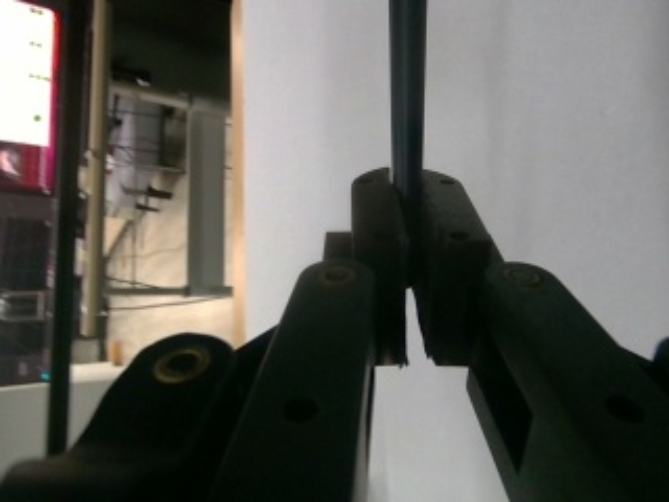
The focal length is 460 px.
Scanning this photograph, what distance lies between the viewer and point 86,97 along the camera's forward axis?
4.996 ft

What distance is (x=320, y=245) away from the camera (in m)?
0.328

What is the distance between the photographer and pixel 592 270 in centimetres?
15.3

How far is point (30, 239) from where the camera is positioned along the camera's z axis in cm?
173.5

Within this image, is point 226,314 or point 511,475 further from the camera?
point 226,314

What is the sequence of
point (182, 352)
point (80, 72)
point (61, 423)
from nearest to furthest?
point (182, 352), point (61, 423), point (80, 72)

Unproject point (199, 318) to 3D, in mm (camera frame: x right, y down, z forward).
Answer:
(-928, 473, 3250)

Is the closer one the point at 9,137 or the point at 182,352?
the point at 182,352

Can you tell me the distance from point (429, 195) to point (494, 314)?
0.032m

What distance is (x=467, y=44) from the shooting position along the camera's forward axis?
0.211 meters

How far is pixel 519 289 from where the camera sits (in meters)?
0.071

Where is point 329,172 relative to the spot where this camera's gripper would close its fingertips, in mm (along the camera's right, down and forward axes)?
(-18, -51, 217)

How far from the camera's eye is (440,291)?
0.082 metres

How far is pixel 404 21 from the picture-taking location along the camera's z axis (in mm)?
78

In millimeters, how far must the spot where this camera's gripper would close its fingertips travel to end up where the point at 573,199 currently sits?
93

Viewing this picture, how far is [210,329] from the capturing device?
3005mm

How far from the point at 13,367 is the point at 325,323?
2178 mm

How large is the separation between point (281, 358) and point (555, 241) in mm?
142

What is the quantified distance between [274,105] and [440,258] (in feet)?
1.205

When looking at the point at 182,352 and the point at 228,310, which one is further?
the point at 228,310

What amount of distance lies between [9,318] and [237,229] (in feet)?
5.200

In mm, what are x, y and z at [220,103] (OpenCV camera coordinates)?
(-475, -621, 1960)

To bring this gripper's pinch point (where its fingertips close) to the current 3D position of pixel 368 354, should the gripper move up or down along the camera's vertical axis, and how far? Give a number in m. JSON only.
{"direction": "down", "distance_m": 0.019}

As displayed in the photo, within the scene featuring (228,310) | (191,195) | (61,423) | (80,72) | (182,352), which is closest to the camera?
(182,352)

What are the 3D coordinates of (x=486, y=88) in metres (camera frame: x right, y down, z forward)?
(0.069, -0.073, 0.200)

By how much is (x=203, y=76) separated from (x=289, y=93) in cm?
192.7

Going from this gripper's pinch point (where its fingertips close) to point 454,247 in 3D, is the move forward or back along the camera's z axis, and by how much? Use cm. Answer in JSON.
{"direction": "back", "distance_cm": 2.9}
